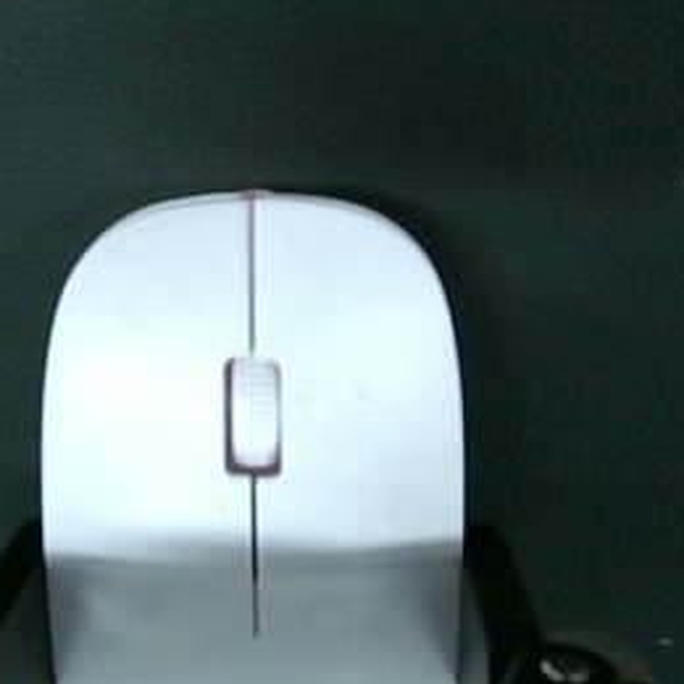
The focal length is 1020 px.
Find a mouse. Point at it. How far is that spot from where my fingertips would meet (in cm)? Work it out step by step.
Where the fingertips would meet: at (260, 607), depth ≈ 16.4 cm
Mouse: at (253, 388), depth ≈ 14.1 cm
Ahead = object depth − fingertip depth = 14.1 − 16.4 = -2.3 cm
Right of the fingertips ≈ 0.1 cm
Down from the fingertips ≈ -3.9 cm
Distance = √(ahead² + right² + down²) = √((-2.3)² + 0.1² + (-3.9)²) = 4.5 cm
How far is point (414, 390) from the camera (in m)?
0.14
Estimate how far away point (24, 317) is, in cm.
15.7
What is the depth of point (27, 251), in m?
0.15
